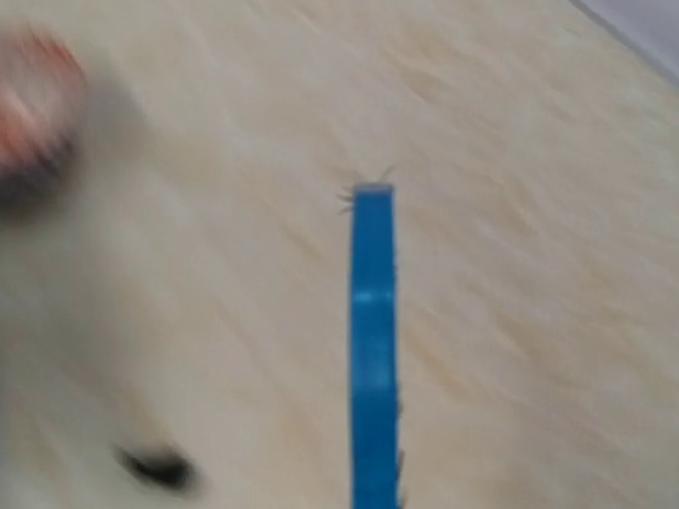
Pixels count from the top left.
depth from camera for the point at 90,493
32.1 cm
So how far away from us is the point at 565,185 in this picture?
46.5 cm
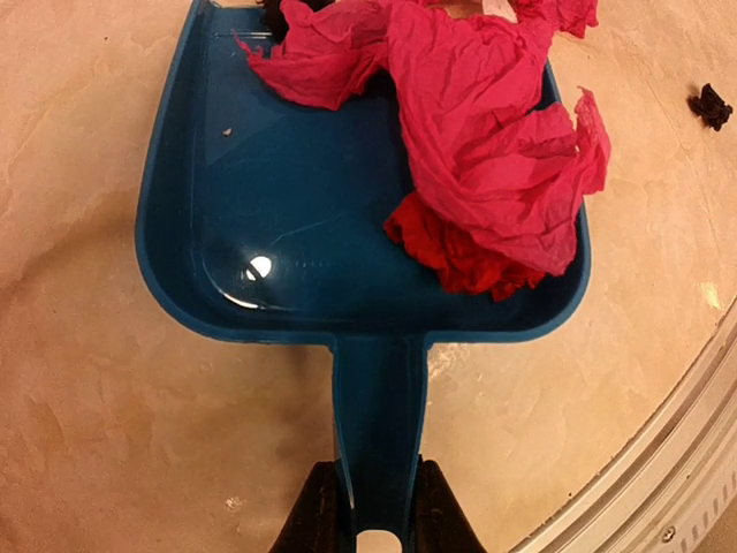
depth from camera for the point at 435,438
12.5 cm
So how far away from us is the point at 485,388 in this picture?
12.9 cm
